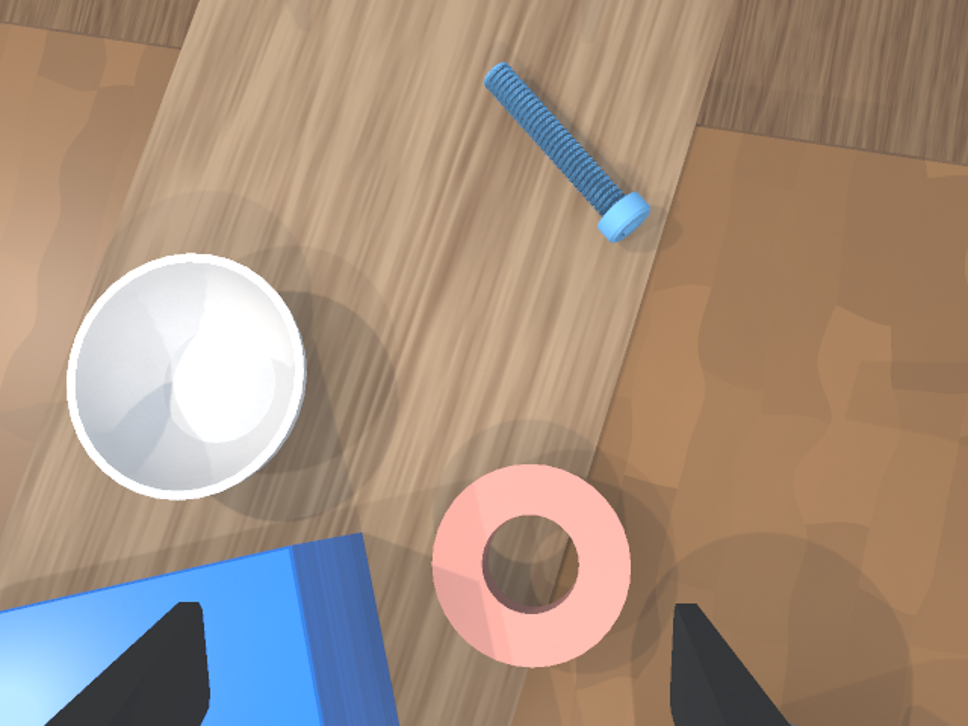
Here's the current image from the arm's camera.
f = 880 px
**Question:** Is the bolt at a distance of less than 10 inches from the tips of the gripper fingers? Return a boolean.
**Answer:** true

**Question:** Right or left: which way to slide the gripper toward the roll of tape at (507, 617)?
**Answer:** right

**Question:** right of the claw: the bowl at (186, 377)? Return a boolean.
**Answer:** false

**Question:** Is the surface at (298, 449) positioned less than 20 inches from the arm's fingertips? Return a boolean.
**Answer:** true

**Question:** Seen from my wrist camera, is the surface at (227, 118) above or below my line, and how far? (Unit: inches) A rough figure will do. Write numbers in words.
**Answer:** up: three inches

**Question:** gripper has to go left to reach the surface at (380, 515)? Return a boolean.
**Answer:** true

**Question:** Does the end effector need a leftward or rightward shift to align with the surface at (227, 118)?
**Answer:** left

